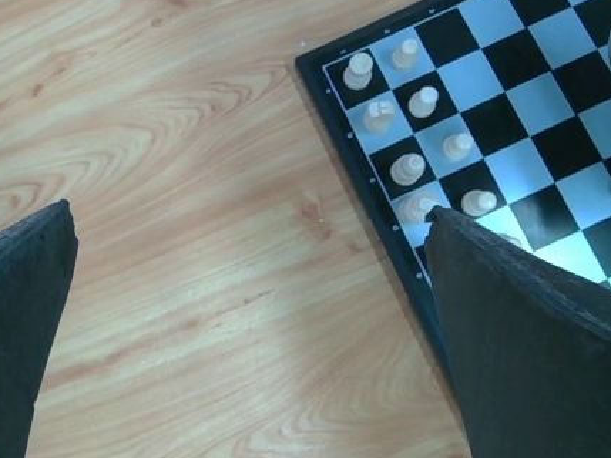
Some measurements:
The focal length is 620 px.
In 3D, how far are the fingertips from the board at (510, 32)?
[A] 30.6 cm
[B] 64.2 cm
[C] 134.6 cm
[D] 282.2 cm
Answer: A
